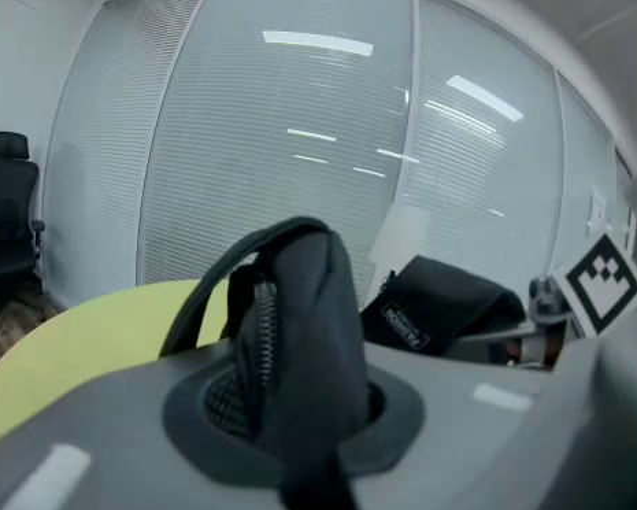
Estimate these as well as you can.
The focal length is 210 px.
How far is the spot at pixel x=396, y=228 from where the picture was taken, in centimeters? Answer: I'd say 54.4 cm.
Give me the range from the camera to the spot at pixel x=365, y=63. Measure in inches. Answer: Approximately 25.9 in.
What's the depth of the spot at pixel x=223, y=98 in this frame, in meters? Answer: I'd say 0.648 m.
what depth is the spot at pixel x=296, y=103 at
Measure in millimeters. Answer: It's roughly 680 mm from the lens.
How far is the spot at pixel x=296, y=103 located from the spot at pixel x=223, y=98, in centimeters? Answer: I get 31.3 cm.
